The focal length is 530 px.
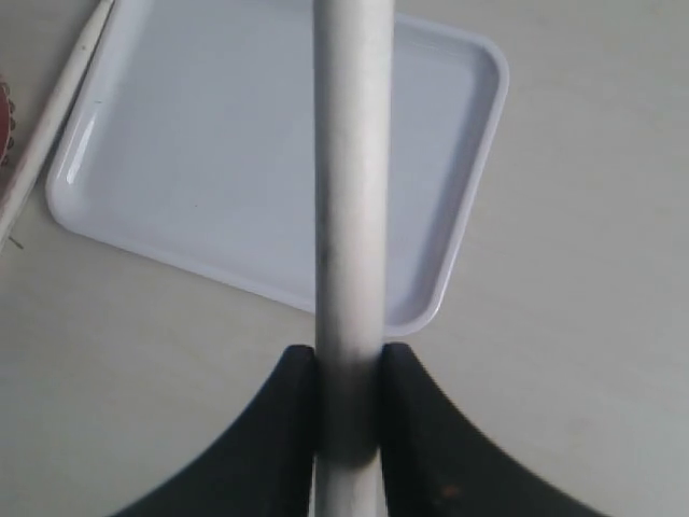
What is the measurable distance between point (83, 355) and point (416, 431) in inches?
12.36

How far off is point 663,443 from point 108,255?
34.9 centimetres

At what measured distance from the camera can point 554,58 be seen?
0.331 meters

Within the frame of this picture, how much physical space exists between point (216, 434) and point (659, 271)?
0.278m

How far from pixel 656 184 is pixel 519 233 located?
0.273 feet

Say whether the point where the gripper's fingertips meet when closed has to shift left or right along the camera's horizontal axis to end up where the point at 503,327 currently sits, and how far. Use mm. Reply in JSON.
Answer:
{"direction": "right", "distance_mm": 93}

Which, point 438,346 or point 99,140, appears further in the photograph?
point 99,140

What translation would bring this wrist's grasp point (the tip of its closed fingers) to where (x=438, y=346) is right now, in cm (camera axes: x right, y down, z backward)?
(5.6, 3.0, -19.7)

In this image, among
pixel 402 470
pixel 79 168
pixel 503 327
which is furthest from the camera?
pixel 79 168

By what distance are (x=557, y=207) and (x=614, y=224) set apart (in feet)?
0.110

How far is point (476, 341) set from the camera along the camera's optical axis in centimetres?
31.5

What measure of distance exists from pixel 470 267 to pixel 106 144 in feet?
0.814

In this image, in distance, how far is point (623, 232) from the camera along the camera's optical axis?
0.314m

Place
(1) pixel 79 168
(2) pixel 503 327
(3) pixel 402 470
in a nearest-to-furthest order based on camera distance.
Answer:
1. (3) pixel 402 470
2. (2) pixel 503 327
3. (1) pixel 79 168

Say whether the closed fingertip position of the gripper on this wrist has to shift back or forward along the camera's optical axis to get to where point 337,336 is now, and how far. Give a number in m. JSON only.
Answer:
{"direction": "back", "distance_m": 0.019}

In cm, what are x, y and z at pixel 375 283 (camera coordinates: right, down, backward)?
(0.6, 0.9, -10.0)

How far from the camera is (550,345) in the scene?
311mm

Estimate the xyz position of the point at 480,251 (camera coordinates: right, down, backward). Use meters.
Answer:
(0.083, 0.008, -0.321)

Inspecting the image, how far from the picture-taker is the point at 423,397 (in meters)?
0.092

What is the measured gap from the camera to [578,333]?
31.0 centimetres

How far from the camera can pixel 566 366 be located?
308 millimetres

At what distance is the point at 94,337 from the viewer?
339 millimetres

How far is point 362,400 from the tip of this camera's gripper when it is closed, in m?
0.017

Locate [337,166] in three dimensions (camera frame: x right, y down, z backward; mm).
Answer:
(-1, -13, -94)

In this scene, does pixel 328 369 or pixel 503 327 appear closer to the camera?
pixel 328 369

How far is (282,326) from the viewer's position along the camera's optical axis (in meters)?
0.328
